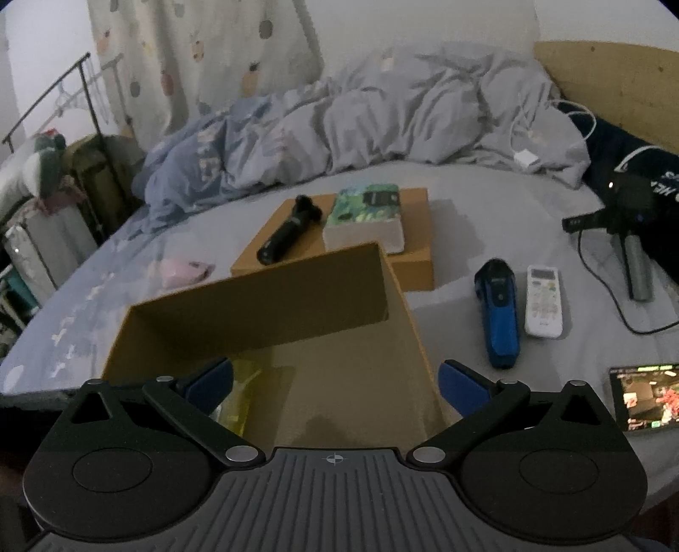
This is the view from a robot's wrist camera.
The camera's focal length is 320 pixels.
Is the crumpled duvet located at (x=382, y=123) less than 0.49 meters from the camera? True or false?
False
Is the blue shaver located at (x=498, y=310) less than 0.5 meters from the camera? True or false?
True
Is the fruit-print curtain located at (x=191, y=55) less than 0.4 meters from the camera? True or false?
False
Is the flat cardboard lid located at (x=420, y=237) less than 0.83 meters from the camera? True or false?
True
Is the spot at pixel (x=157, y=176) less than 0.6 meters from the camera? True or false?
False
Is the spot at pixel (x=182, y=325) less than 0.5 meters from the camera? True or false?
True
